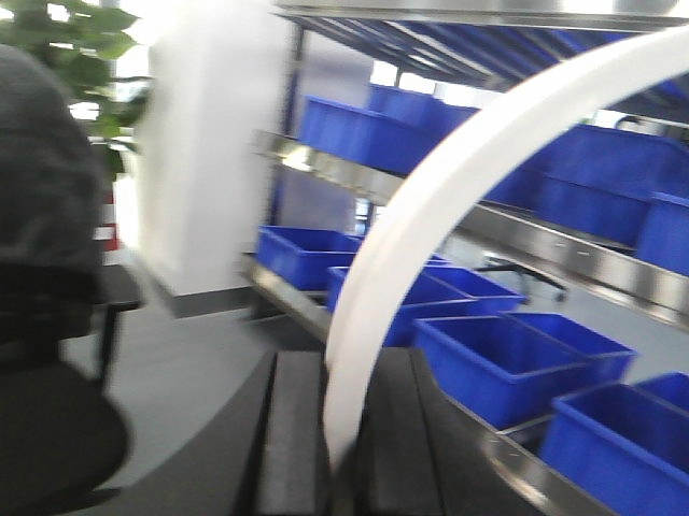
How far is the surface at [436, 403] located from the surface at [156, 123]?
A) 518.2 centimetres
B) 254.1 centimetres
C) 2155.7 centimetres
D) 1057.0 centimetres

B

Could you tell me how far apart the surface at [347, 85] and the surface at [52, 446] really are?
A) 102.9 centimetres
B) 188.2 centimetres

B

Please report the distance between the lens and the surface at [55, 340].
A) 596.1 centimetres
B) 223.1 centimetres
C) 136.4 centimetres
D) 364.6 centimetres

C

Let me know the depth of the surface at [156, 123].
A) 142.3 centimetres
B) 48.4 centimetres
C) 244.0 centimetres
D) 83.0 centimetres

C

Work out how far the surface at [624, 67] is from the camera's viewpoint.
A) 8.6 centimetres
B) 4.2 centimetres

A

